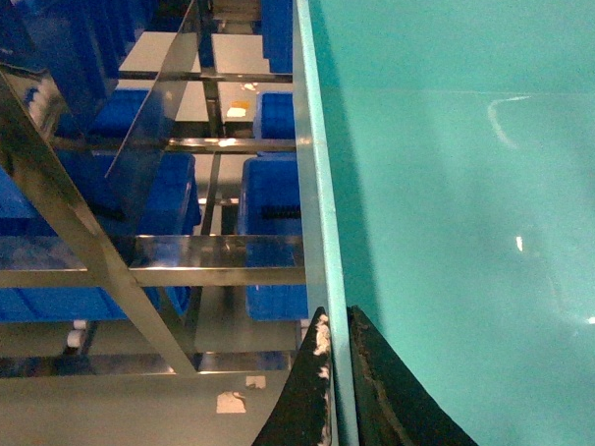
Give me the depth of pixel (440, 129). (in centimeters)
Approximately 24.1 centimeters.
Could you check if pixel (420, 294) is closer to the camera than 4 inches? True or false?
False.
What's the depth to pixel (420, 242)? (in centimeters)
Approximately 20.8 centimeters.
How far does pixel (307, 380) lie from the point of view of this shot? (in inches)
Approximately 2.8 inches.
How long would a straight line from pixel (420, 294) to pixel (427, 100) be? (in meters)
Approximately 0.125 meters.
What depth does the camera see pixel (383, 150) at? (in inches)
Approximately 9.2 inches.
